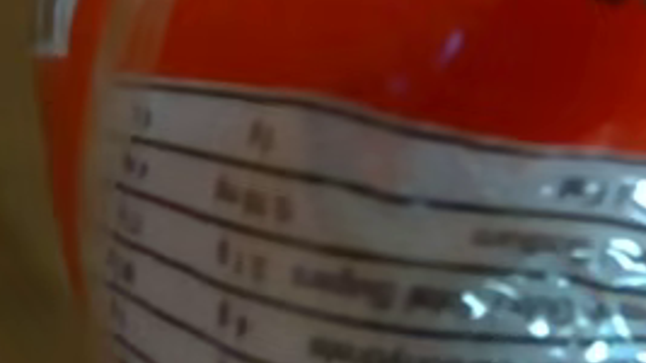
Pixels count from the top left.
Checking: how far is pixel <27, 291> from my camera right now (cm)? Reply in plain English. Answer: The depth of pixel <27, 291> is 27.1cm.
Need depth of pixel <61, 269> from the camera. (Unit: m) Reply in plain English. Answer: From the viewpoint of this photo, pixel <61, 269> is 0.292m away.
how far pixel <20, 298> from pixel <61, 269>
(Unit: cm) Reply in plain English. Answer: distance from pixel <20, 298> to pixel <61, 269> is roughly 2.8cm
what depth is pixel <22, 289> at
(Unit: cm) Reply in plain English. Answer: In this image, the depth of pixel <22, 289> is roughly 26.9cm.
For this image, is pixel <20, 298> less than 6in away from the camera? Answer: No.
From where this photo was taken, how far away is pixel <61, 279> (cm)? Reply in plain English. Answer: Seen from the camera, pixel <61, 279> lies at a depth of 29.0cm.
